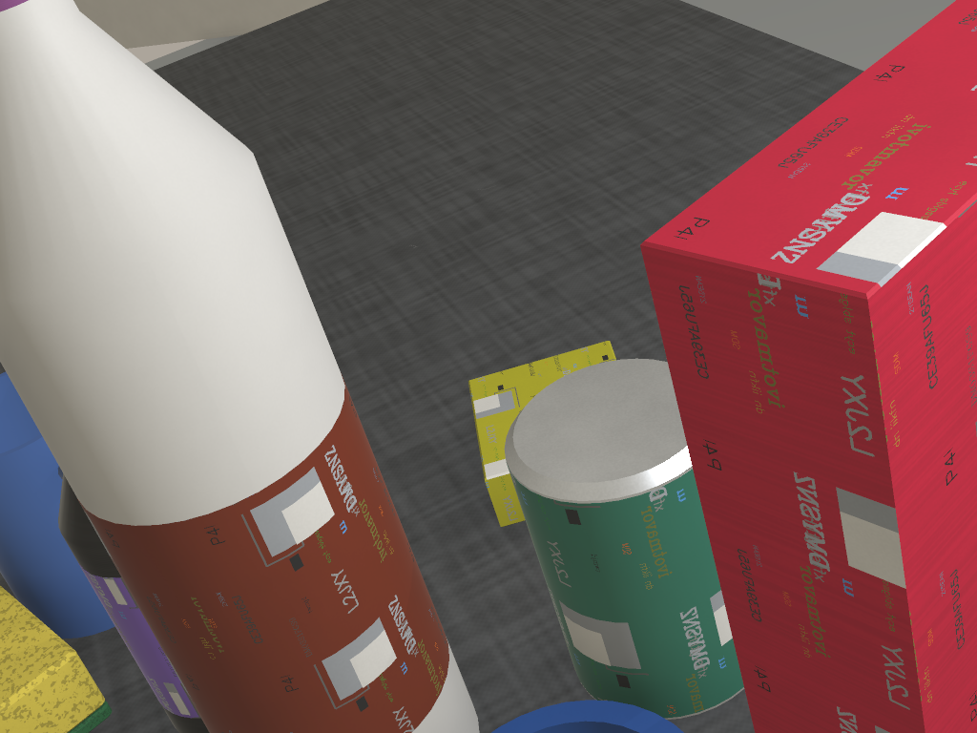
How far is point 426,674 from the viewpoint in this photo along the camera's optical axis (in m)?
0.444

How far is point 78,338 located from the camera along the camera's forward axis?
13.43 inches

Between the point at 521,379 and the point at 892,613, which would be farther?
the point at 521,379

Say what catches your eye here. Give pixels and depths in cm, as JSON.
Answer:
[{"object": "can", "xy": [624, 538], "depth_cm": 41.8}]

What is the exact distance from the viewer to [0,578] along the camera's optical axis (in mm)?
650

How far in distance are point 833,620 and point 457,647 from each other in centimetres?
22.0

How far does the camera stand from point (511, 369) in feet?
2.064

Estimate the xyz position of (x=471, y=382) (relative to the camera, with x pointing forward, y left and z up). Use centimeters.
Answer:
(63.0, 0.8, -0.7)

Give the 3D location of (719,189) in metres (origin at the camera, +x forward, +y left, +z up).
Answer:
(0.318, -0.055, 0.042)

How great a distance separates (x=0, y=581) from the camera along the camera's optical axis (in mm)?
648

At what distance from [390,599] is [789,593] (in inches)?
5.36

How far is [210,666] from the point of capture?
0.410 meters

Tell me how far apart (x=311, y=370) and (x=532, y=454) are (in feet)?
0.282

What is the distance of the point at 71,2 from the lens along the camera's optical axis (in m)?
0.339

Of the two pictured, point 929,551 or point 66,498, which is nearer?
point 929,551

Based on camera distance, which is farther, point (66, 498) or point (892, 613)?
point (66, 498)

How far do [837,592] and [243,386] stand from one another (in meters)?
0.165

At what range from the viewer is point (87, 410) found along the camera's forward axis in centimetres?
35.5
